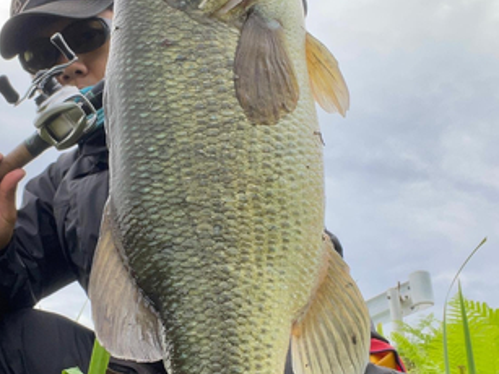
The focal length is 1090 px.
Question: I'd like the distance from the camera to the baitcasting reel. Measure in cm. Format: JSON
Answer: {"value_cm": 118.0}

Question: What's the camera's distance to pixel <220, 308> in cm? Format: JSON
Answer: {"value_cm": 87.8}

Question: In this photo, does pixel <337, 366> lie less than 37 cm from the point the shot was taken from? Format: JSON
Answer: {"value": false}

Question: how far away is pixel <143, 199> from the camera in this shot
Measure in cm. Format: JSON
Answer: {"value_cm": 89.4}

